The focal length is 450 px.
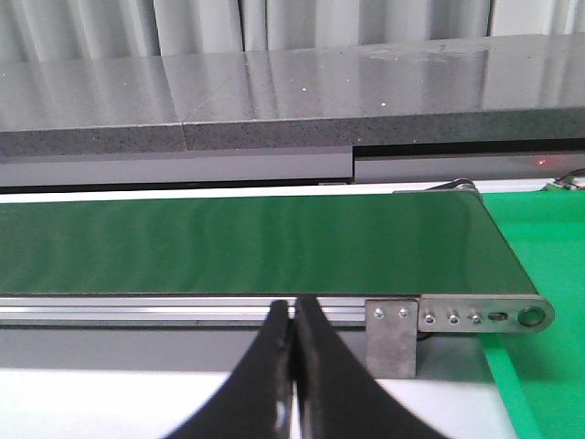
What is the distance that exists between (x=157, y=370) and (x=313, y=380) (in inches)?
11.81

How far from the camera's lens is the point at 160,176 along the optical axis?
0.634 metres

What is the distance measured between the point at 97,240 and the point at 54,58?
1.085 meters

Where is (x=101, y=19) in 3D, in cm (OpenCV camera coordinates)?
(-49.0, -49.4, 118.7)

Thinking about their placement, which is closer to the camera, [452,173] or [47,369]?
[47,369]

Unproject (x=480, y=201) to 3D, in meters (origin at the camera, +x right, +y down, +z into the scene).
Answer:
(0.168, -0.006, 0.399)

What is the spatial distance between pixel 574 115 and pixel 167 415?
539mm

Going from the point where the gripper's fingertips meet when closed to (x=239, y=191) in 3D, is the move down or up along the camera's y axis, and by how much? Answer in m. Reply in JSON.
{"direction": "up", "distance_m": 0.056}

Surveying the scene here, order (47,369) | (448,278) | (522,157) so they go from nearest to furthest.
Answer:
1. (448,278)
2. (47,369)
3. (522,157)

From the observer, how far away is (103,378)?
0.339 meters

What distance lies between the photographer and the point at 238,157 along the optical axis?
610mm

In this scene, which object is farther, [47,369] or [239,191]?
[239,191]

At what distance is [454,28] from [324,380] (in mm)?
1216

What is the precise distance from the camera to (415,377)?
32.3cm

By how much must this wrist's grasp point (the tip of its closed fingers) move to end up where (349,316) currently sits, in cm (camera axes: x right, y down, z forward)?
(3.8, 4.1, 18.7)

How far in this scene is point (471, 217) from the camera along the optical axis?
14.80 inches

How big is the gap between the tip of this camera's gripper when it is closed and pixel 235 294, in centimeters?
19.6

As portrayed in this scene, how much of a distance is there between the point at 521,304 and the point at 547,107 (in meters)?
0.356

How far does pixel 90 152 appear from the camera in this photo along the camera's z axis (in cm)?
61.5

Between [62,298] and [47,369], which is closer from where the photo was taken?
[62,298]

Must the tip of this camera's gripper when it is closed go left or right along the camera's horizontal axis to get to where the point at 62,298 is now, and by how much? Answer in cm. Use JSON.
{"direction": "left", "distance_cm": 16.2}

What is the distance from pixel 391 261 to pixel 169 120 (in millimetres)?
396

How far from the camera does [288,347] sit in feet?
0.287

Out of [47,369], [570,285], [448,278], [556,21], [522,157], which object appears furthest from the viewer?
[556,21]

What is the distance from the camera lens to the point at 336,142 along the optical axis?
580mm

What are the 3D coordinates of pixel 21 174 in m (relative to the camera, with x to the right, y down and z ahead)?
(-0.385, -0.050, 0.652)

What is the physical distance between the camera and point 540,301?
0.922ft
